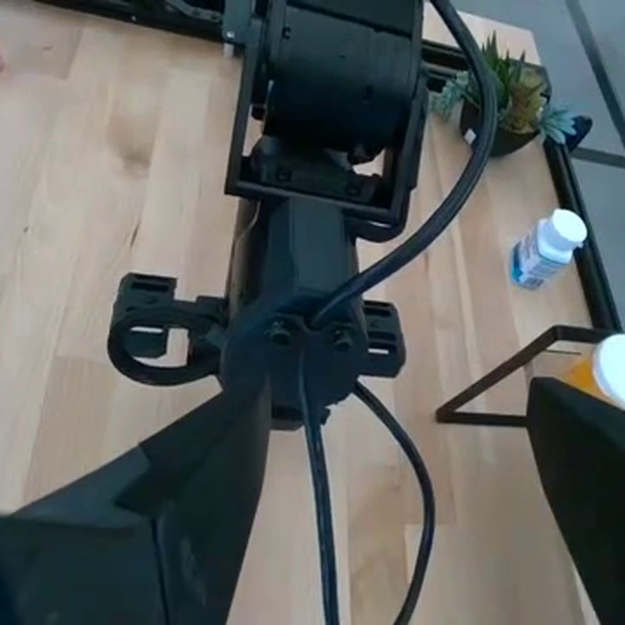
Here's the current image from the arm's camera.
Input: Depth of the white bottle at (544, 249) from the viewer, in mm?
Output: approximately 568 millimetres
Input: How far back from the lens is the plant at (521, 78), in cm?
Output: approximately 62.1 centimetres
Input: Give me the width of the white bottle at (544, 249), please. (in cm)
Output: approximately 4.7 centimetres
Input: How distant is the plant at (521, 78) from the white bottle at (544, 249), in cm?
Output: approximately 20.3 centimetres
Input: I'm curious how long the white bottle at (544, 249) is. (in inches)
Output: approximately 3.6 inches
